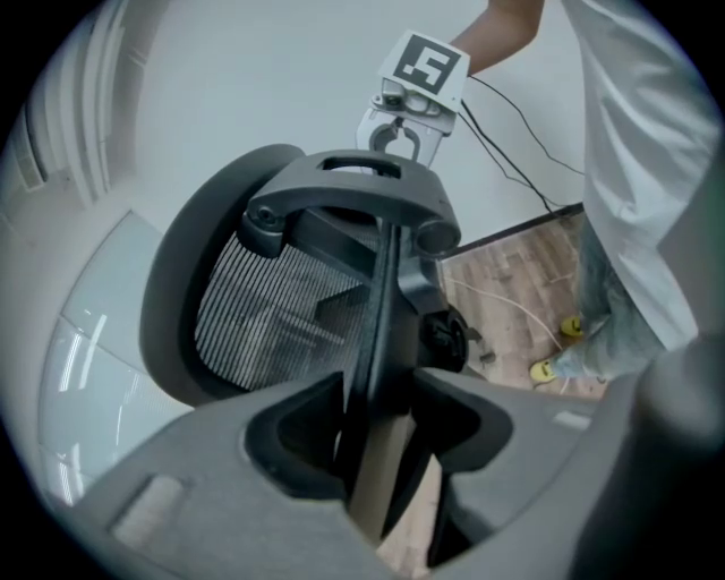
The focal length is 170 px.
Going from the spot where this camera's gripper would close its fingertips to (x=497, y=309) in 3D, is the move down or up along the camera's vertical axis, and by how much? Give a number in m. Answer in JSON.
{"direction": "down", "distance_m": 0.075}

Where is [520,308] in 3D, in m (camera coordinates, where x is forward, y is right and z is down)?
(0.806, 0.891, 0.117)

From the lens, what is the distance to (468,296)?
1056 mm

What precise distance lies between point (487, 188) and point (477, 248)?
1.472 feet

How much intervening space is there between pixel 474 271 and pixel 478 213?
408 mm

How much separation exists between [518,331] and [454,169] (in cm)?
101.0

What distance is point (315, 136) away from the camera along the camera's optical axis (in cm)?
71.8

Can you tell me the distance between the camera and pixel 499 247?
1050 millimetres

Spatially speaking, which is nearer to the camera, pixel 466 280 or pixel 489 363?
pixel 489 363

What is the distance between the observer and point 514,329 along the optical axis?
783mm

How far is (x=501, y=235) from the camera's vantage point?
1053mm

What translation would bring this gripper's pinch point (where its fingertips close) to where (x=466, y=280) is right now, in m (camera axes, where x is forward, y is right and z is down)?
(1.007, 0.684, -0.113)

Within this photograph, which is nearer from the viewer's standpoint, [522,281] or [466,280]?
[522,281]

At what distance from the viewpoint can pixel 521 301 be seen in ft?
2.671

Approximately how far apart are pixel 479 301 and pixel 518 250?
0.470 meters

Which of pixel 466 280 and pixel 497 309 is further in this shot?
pixel 466 280

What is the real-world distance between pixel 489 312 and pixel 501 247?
505mm

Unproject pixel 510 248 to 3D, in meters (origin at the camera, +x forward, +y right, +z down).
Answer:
(0.987, 0.998, -0.283)

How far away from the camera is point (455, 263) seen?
4.045 ft

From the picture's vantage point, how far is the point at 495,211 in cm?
97.4

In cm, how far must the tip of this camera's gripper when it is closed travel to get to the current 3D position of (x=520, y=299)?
114.8

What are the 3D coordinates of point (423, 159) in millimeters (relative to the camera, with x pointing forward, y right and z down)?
(224, 86, -204)

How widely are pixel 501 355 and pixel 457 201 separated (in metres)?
0.962

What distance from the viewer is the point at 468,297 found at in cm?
105.4
